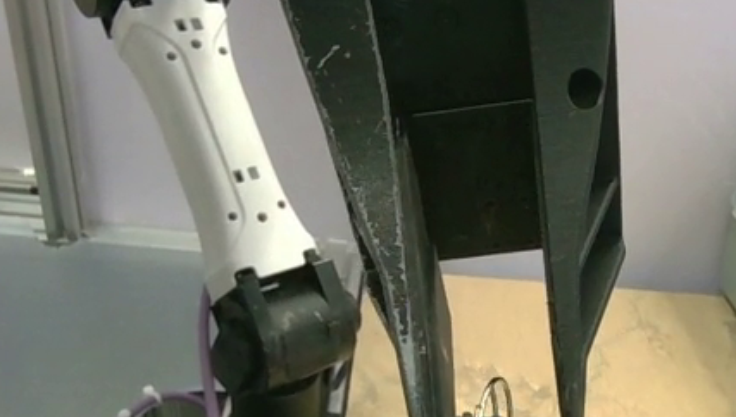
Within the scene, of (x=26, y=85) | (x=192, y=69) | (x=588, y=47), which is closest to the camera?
(x=588, y=47)

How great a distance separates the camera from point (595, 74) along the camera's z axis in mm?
171

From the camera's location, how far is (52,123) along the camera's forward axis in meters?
0.750

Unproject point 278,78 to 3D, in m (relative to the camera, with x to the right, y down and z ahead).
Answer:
(-0.081, -0.121, 0.744)

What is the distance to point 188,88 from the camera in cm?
49.7

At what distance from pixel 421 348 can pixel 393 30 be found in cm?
8.0

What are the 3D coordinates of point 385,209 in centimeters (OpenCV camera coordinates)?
(0.5, 0.0, 18.0)

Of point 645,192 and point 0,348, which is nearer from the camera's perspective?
point 0,348

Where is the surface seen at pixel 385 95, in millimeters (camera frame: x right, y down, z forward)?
(5, -27, 184)

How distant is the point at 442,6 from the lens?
18.9 centimetres

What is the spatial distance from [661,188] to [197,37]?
0.491m

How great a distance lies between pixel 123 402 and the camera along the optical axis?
0.591 metres

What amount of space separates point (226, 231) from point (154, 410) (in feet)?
0.588

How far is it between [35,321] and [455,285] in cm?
38.3

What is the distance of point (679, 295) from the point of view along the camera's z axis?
76.9 centimetres

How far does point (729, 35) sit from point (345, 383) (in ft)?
1.584

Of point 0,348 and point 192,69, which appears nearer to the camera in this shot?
point 192,69

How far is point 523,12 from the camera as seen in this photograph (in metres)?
0.181

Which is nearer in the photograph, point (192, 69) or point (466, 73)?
point (466, 73)

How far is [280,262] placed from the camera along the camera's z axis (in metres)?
0.490

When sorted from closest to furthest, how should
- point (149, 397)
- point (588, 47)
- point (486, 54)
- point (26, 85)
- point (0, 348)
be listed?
1. point (588, 47)
2. point (486, 54)
3. point (149, 397)
4. point (0, 348)
5. point (26, 85)

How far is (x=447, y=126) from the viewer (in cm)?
20.6

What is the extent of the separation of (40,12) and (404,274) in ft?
2.067
